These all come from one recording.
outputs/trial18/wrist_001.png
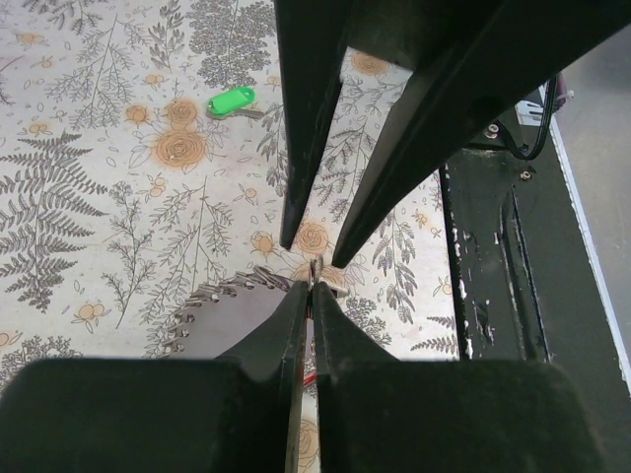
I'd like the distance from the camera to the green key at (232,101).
~35.5 cm

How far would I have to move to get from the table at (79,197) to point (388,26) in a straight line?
~28.2 cm

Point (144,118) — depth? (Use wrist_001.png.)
~34.1 cm

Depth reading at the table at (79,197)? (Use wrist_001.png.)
~30.1 cm

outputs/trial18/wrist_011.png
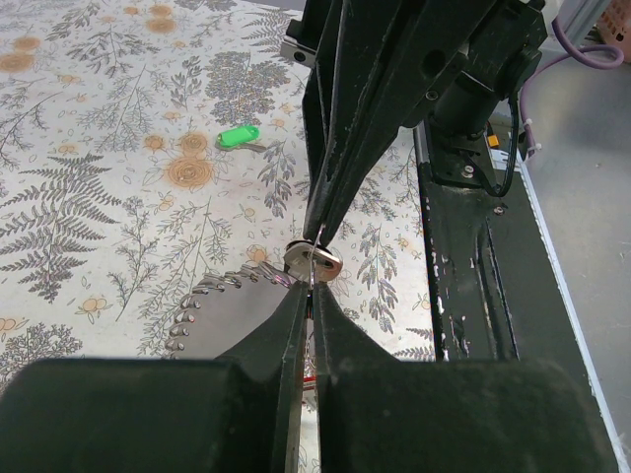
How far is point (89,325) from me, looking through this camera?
~27.6 cm

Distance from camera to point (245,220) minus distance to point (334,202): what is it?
~19.7 cm

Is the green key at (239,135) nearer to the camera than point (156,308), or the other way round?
Point (156,308)

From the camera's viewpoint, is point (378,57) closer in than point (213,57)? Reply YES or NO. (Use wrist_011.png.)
YES

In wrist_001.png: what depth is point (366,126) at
~36.6 cm

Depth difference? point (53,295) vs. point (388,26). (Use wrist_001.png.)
~15.0 cm

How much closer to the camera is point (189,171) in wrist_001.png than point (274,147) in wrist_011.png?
8.7 cm

